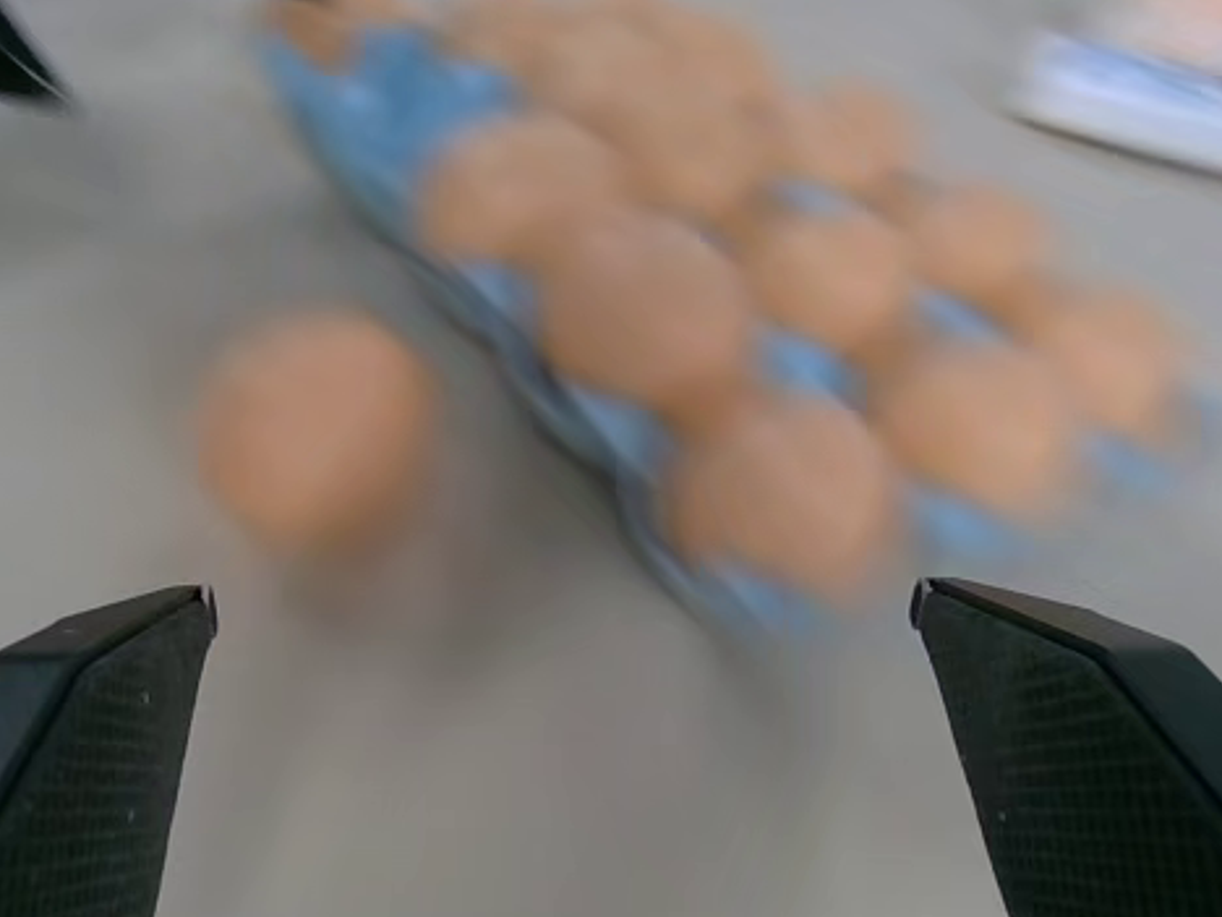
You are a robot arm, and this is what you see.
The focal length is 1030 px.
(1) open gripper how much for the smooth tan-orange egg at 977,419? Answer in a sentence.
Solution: To grasp the smooth tan-orange egg at 977,419, the gripper must open about 41 millimeters.
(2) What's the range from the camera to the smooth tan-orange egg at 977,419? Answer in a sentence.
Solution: The smooth tan-orange egg at 977,419 has a depth from the camera of 211 millimeters.
